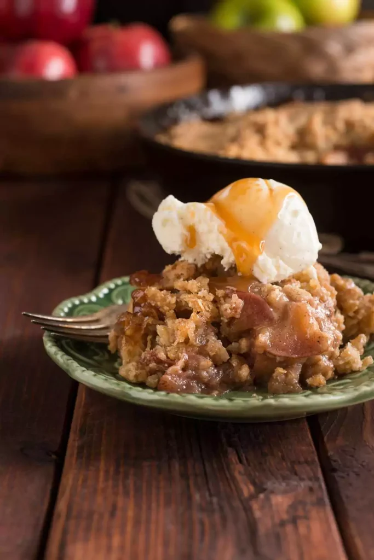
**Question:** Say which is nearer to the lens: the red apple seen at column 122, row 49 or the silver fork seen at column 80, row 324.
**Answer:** silver fork

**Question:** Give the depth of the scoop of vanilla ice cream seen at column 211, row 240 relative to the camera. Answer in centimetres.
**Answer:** 49.3

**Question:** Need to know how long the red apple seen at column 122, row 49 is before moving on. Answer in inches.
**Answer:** 2.8

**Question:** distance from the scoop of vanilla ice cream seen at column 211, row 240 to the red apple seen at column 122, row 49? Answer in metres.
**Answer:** 0.445

